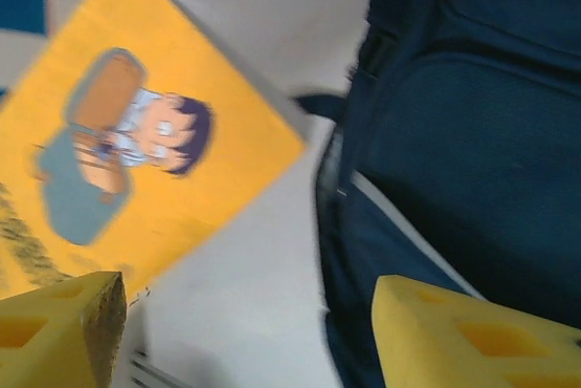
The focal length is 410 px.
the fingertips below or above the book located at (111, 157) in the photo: below
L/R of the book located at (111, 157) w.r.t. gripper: left
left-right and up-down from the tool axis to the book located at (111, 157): left by 7 centimeters / down by 3 centimeters
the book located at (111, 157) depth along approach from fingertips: 12 centimeters
